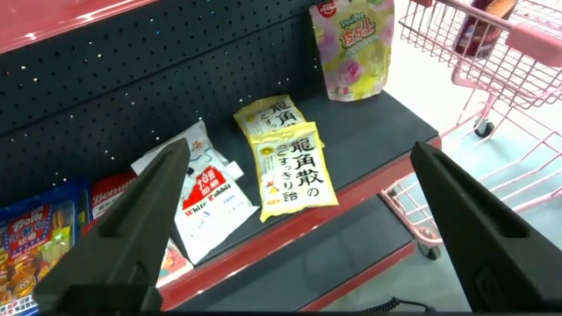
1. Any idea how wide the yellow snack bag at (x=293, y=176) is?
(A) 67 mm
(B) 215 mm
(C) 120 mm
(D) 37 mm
(C)
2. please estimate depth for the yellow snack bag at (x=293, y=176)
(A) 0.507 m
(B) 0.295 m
(A)
